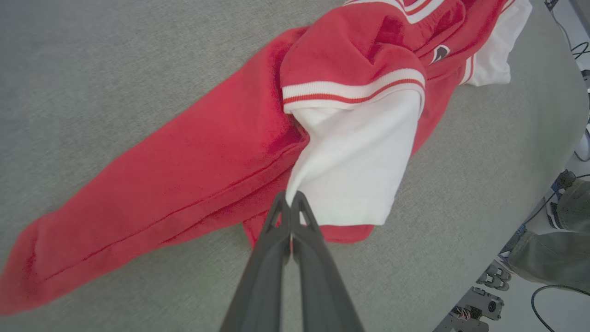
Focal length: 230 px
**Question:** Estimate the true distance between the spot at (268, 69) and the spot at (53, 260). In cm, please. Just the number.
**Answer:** 19

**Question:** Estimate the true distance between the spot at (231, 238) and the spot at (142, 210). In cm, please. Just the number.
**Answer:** 6

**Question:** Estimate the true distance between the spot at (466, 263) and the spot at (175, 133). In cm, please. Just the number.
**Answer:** 29

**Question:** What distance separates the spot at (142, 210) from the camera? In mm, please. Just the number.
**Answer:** 149

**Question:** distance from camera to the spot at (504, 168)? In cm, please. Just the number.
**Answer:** 25

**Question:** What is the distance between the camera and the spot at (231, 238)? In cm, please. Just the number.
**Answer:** 16

